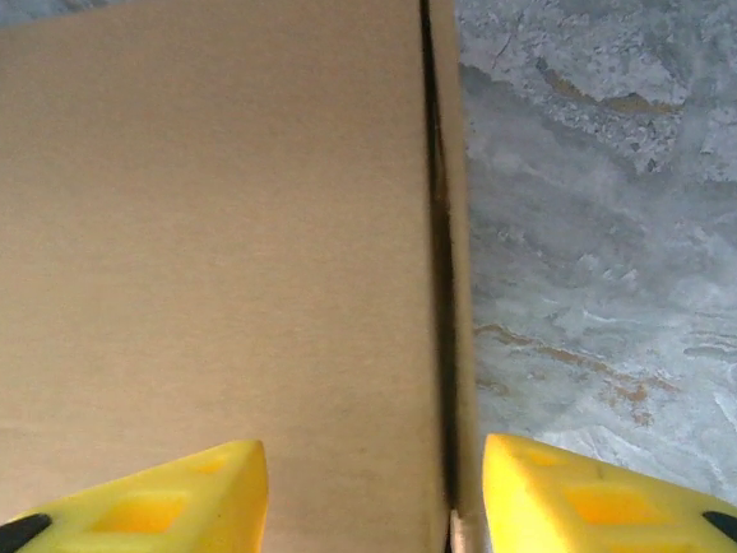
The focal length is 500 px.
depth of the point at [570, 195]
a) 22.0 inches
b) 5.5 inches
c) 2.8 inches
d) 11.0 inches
b
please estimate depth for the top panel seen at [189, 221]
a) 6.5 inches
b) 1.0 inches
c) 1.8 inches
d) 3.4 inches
a
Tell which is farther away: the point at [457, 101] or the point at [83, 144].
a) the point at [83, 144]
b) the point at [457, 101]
a
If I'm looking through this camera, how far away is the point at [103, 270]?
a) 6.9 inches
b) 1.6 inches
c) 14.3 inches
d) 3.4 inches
a
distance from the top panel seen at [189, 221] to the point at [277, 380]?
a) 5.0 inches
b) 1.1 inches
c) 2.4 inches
c
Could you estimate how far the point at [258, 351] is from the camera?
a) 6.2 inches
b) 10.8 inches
a
